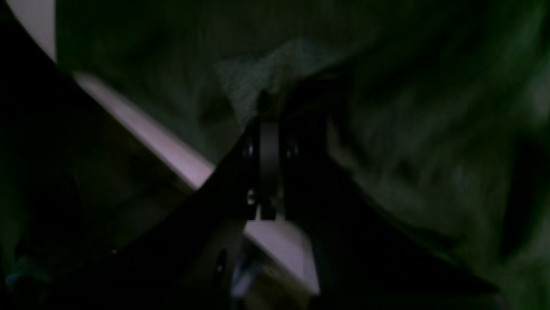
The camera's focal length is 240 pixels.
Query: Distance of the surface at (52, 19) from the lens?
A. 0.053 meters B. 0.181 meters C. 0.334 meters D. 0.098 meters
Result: B
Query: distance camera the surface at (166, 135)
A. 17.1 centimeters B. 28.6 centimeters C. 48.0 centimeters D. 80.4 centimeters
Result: A
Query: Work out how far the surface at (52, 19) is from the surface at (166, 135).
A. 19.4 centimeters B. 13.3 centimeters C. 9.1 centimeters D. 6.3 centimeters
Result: B
